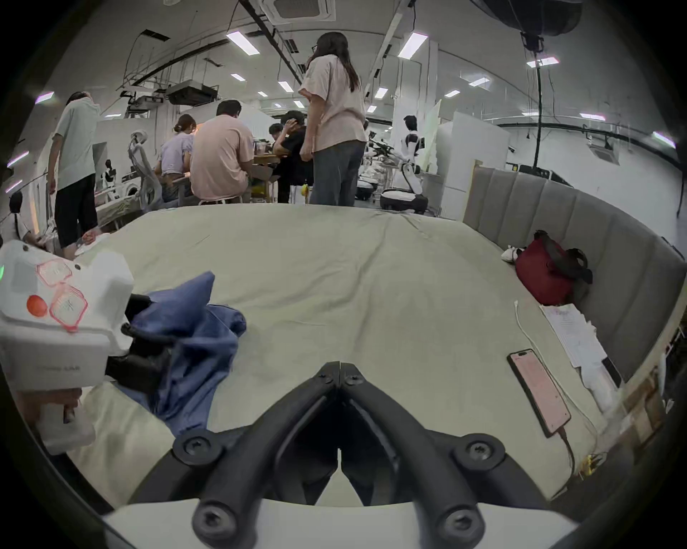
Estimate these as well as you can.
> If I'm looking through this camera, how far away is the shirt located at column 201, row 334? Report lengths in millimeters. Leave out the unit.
200
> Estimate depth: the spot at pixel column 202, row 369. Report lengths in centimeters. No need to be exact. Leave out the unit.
19
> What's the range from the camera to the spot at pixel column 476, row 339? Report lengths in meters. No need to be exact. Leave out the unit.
0.30
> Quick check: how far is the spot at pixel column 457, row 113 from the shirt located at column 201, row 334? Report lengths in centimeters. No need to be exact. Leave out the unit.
354
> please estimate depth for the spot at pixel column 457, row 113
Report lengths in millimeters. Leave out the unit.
2022
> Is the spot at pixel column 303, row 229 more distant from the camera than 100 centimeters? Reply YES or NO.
NO
